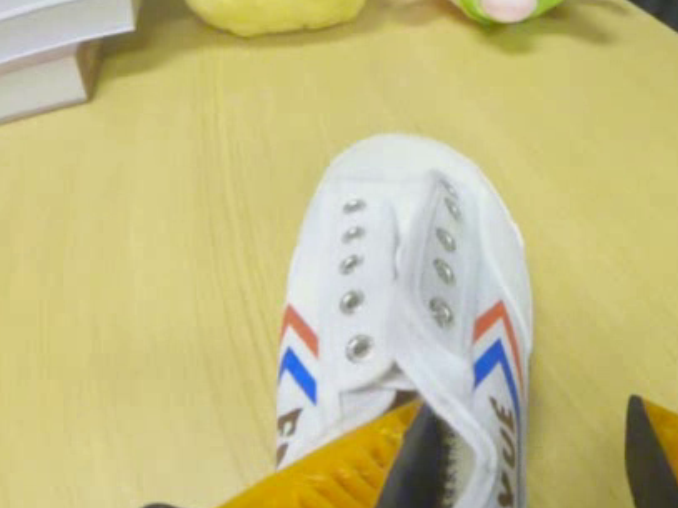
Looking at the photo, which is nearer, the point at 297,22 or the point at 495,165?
the point at 495,165

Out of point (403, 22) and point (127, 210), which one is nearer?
point (127, 210)

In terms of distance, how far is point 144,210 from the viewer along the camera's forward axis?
0.299 metres

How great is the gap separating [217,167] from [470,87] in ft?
0.616

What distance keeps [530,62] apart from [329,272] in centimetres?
30.4

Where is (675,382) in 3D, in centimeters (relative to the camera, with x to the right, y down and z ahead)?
(13.5, 6.7, 19.3)

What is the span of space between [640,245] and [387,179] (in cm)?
14.4

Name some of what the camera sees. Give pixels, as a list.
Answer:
- white canvas sneaker [410,313]

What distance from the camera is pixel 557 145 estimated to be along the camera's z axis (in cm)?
31.5

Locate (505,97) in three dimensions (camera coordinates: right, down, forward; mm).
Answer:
(112, -126, 354)

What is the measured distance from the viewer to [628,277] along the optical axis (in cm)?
23.6

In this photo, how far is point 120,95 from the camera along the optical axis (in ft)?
1.257

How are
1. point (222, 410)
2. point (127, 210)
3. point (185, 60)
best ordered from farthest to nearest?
point (185, 60) > point (127, 210) > point (222, 410)

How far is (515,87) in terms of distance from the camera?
361 mm

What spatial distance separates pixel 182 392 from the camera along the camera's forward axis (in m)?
0.220

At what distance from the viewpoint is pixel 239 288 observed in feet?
0.842

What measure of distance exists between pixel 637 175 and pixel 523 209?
8.5 centimetres

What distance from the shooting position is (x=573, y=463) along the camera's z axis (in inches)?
6.99
